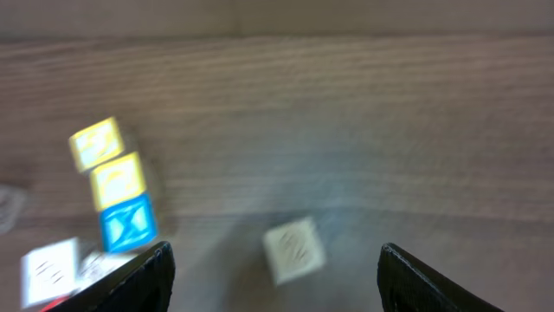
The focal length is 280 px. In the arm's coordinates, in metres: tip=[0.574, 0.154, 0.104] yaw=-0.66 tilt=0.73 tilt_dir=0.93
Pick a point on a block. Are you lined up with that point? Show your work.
Block: pixel (293, 246)
Where the gripper would land if lowered straight down: (276, 251)
Error right in the picture ≈ 0.010 m
Error up in the picture ≈ 0.003 m
Picture right, in the arm's axes = (cos(yaw), sin(yaw)) = (cos(-0.66), sin(-0.66)) = (0.790, -0.613)
Picture up, in the arm's axes = (-sin(yaw), cos(yaw)) = (0.613, 0.790)
Move = error right × picture right + error up × picture up = 0.010 × (0.790, -0.613) + 0.003 × (0.613, 0.790) = (0.010, -0.004) m
New position = tip + move = (0.574, 0.154) + (0.010, -0.004) = (0.584, 0.150) m
Distance to move = √(0.010² + (-0.004)²) = 0.011 m
Lined up (within 0.02 m)? 0.011 < 0.02, so yes
